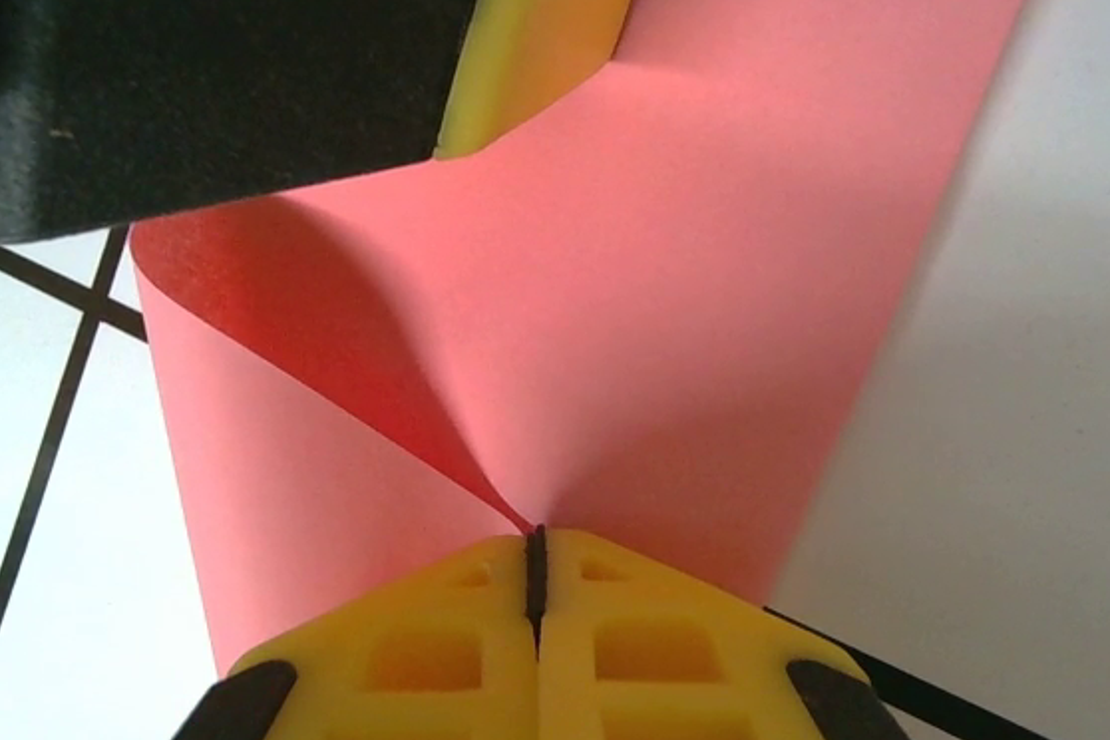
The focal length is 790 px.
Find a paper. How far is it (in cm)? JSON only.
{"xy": [611, 321], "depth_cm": 9.7}
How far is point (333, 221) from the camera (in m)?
0.111
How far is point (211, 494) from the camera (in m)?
0.115
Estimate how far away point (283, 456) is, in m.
0.111
